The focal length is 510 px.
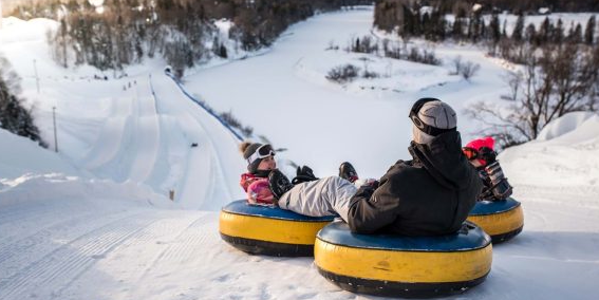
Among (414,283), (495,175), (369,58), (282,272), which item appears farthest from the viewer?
(369,58)

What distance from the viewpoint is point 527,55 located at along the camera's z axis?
135 ft

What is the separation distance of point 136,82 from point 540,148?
5633 centimetres

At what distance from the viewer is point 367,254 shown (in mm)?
4015

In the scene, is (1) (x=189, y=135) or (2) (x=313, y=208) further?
(1) (x=189, y=135)

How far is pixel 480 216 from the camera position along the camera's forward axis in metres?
5.83

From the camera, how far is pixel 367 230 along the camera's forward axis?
4178mm

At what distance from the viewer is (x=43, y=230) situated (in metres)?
6.24

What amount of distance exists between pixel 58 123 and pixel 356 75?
4047cm

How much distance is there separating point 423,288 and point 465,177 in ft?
2.97

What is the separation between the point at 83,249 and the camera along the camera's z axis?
5.63 metres

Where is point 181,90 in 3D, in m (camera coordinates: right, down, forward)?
(-12.91, -6.51, 56.08)

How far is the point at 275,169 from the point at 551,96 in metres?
34.1

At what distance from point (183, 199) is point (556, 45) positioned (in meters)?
25.7

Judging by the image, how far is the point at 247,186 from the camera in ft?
19.6

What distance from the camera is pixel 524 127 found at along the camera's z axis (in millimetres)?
30819

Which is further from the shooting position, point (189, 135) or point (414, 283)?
point (189, 135)

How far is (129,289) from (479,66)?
73.9 metres

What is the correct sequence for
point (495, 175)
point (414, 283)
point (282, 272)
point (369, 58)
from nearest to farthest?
point (414, 283), point (282, 272), point (495, 175), point (369, 58)

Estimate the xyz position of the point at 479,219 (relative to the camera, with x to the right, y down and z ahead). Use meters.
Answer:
(2.04, 0.78, 5.82)

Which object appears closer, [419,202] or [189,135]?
[419,202]

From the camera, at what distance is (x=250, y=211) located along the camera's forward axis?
17.6 ft

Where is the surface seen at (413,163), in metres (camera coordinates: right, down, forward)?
(0.90, 0.10, 4.06)
